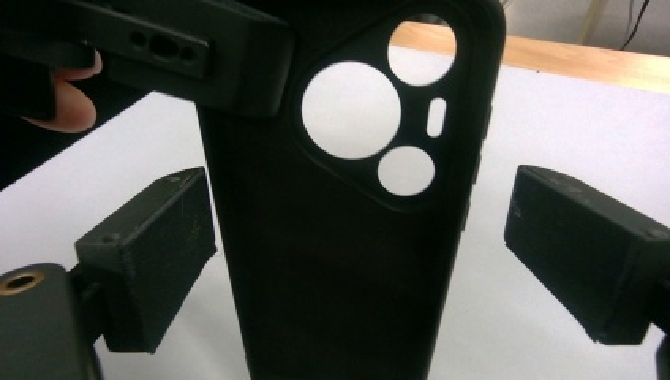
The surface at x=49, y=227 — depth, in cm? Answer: It's roughly 31.2 cm from the lens.
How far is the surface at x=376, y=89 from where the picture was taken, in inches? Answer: 14.5 in.
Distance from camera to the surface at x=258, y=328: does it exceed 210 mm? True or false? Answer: False.
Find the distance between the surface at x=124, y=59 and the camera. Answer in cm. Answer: Depth: 6.8 cm.
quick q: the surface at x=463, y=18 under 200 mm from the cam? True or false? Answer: True.
